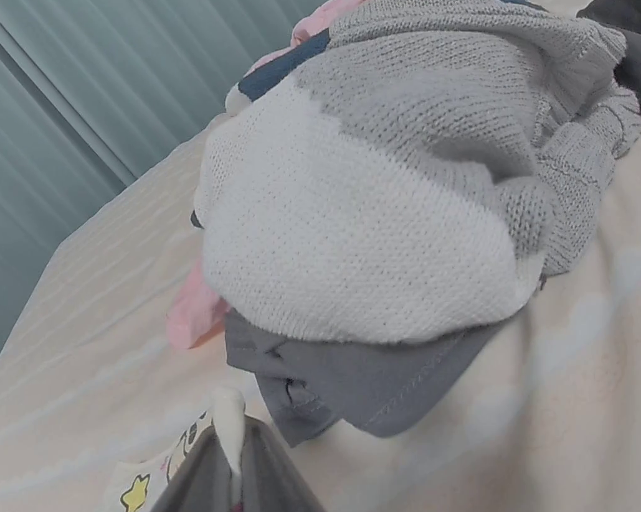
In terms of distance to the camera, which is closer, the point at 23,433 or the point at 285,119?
the point at 285,119

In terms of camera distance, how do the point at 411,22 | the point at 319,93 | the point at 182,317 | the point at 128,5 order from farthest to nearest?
the point at 128,5 → the point at 182,317 → the point at 411,22 → the point at 319,93

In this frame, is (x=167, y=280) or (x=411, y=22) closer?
(x=411, y=22)

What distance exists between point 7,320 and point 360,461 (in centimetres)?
170.3

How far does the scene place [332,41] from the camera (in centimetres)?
16.5

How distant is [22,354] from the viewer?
13.58 inches

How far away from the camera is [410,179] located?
9.4 centimetres

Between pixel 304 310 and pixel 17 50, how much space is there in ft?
4.188

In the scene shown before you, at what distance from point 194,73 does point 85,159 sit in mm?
503

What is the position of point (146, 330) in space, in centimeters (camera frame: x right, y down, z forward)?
(-14.2, 6.4, 23.8)

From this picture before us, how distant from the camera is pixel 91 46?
0.751 meters

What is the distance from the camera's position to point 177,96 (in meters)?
0.965

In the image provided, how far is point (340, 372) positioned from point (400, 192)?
67 mm

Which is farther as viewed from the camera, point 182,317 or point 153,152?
point 153,152

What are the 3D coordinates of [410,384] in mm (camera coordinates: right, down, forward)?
(36, 48, 120)

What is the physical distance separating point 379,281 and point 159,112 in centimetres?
114.5

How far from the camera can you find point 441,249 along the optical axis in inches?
3.70

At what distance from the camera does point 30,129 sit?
77.3 centimetres

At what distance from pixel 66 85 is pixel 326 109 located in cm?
116.4

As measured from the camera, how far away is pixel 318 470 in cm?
11.6

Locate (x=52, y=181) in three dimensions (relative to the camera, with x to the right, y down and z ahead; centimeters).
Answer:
(-95.8, -28.6, 89.1)

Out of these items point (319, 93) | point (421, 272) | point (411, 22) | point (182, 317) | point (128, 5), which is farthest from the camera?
point (128, 5)

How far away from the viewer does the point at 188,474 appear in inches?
2.41
